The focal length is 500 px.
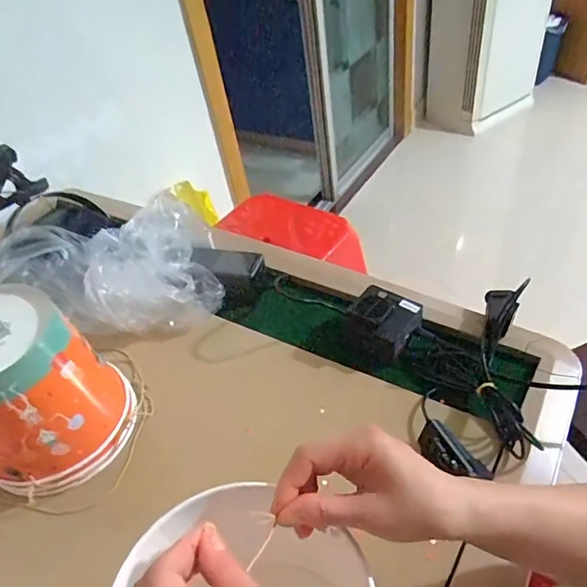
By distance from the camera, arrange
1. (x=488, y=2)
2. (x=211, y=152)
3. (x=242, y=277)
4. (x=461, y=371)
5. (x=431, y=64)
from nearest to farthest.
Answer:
(x=461, y=371) → (x=242, y=277) → (x=211, y=152) → (x=488, y=2) → (x=431, y=64)

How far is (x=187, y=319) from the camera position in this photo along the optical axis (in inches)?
26.24

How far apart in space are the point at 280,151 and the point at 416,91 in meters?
0.75

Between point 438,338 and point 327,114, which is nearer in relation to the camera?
point 438,338

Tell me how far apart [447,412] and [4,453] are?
432mm

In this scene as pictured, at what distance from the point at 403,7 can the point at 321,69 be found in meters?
0.52

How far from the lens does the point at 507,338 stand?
56.4 cm

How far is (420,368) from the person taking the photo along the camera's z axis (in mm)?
560

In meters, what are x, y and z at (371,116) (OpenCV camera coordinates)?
(0.379, -0.818, 2.454)

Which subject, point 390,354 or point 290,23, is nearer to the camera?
point 390,354

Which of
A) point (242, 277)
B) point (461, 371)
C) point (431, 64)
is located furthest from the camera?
point (431, 64)

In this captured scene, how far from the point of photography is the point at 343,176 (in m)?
2.44

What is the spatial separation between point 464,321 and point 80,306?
492mm

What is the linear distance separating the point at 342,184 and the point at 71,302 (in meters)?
1.94

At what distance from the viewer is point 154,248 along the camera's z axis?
673mm

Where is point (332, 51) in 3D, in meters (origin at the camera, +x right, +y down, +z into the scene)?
(0.171, -0.964, 2.161)

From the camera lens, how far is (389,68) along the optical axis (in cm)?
244.8

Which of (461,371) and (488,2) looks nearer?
(461,371)

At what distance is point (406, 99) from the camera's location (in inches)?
103.93

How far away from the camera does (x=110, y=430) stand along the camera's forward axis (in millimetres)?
518

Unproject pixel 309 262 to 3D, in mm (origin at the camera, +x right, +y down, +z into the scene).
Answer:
(25, -39, 721)

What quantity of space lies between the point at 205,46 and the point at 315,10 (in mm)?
857

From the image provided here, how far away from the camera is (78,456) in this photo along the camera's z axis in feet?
1.60
